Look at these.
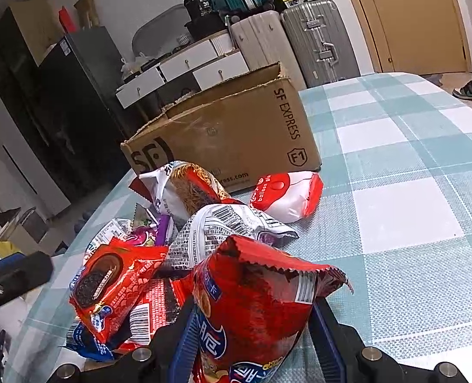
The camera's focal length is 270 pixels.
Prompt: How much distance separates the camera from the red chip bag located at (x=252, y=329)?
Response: 3.5 inches

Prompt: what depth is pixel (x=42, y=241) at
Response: 62.7 inches

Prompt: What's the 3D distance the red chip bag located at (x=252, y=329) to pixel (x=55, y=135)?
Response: 121.2 inches

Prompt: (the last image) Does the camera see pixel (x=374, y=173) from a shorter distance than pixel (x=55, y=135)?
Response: Yes

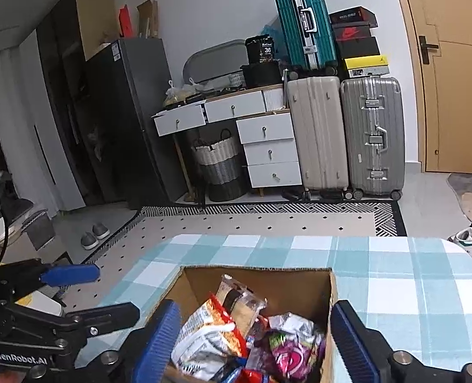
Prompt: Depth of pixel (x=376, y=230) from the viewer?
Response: 49.6 inches

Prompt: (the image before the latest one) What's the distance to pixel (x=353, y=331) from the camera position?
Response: 3.0 inches

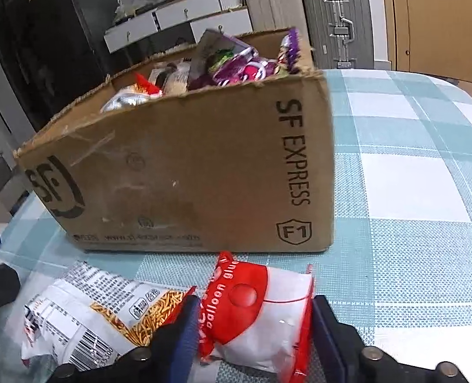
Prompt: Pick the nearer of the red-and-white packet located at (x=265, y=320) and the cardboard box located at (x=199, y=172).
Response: The red-and-white packet

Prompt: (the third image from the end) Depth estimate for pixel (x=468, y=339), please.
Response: 3.3 inches

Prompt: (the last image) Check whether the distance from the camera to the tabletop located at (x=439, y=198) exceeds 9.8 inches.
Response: No

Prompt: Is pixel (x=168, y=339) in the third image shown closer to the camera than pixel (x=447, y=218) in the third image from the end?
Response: Yes

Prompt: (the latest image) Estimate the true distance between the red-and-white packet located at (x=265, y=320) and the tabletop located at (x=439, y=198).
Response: 6.3 inches

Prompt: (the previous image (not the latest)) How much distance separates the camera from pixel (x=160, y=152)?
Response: 86.3 inches

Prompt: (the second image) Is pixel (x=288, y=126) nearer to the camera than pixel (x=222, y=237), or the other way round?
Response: Pixel (x=222, y=237)

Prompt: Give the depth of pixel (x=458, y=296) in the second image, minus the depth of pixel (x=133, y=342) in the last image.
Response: 6.9 inches

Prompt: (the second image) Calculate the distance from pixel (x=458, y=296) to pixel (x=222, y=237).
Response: 19.5 inches

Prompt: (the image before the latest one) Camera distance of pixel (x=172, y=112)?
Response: 74.9 inches

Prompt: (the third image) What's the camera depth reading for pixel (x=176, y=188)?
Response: 5.6 inches

